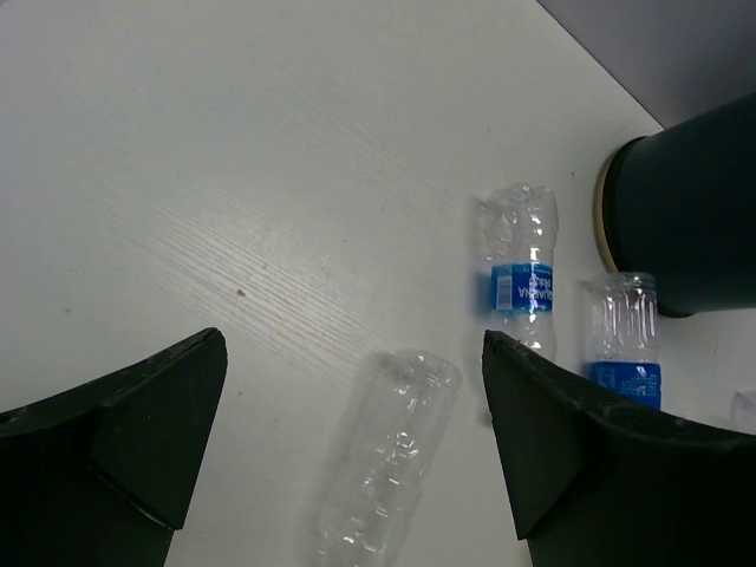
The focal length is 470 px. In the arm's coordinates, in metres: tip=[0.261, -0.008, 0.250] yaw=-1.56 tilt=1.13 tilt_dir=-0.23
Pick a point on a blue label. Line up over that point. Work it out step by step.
Blue label: at (521, 286)
Going straight down, the gripper lands at: (227, 359)
Offset right in the image ≈ 0.248 m
Offset up in the image ≈ 0.067 m
Image right, in the arm's axes = (cos(yaw), sin(yaw)) = (cos(-1.56), sin(-1.56)) = (0.011, -1.000)
Image up, in the arm's axes = (-sin(yaw), cos(yaw)) = (1.000, 0.011)
Move = offset right × image right + offset up × image up = 0.248 × (0.011, -1.000) + 0.067 × (1.000, 0.011) = (0.070, -0.247) m
Goal = tip + move = (0.261, -0.008) + (0.070, -0.247) = (0.331, -0.255) m
Distance to move = √(0.070² + (-0.247)²) = 0.257 m
Already lined up (within 0.02 m)? 0.257 ≥ 0.02, so no
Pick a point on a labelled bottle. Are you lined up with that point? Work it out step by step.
Labelled bottle: at (521, 225)
Going straight down, the gripper lands at: (227, 359)
Offset right in the image ≈ 0.270 m
Offset up in the image ≈ 0.135 m
Image right, in the arm's axes = (cos(yaw), sin(yaw)) = (cos(-1.56), sin(-1.56)) = (0.011, -1.000)
Image up, in the arm's axes = (-sin(yaw), cos(yaw)) = (1.000, 0.011)
Move = offset right × image right + offset up × image up = 0.270 × (0.011, -1.000) + 0.135 × (1.000, 0.011) = (0.138, -0.269) m
Goal = tip + move = (0.261, -0.008) + (0.138, -0.269) = (0.399, -0.277) m
Distance to move = √(0.138² + (-0.269)²) = 0.302 m
Lined up (within 0.02 m)? 0.302 ≥ 0.02, so no
